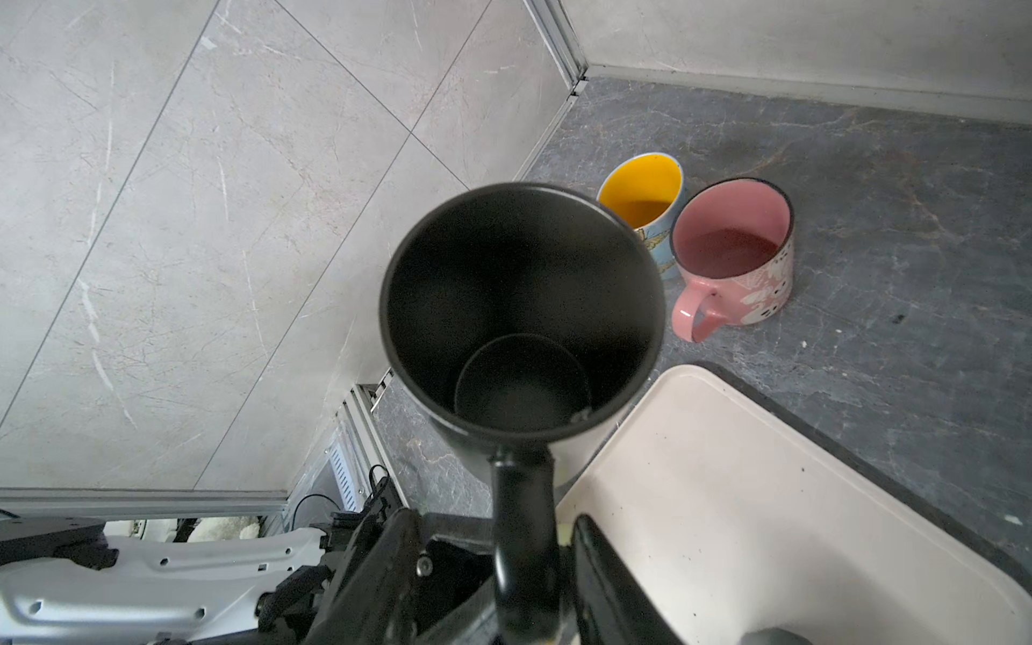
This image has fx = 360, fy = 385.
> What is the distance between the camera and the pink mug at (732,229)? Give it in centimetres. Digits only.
33.8
